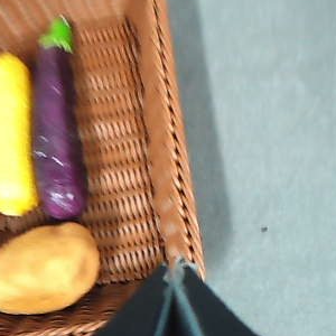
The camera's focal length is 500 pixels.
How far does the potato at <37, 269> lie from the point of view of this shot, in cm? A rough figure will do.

34

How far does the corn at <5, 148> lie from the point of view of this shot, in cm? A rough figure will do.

38

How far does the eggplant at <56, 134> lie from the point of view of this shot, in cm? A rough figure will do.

38

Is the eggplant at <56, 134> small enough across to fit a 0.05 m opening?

yes

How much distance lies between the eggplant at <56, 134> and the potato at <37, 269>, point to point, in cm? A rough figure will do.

10

